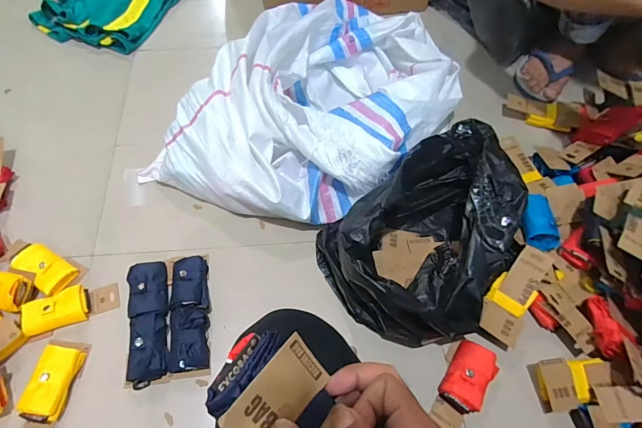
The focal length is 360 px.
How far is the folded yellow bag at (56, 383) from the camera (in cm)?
55.1
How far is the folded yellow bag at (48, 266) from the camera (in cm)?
64.4
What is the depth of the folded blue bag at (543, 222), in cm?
67.0
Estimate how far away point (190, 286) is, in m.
0.61
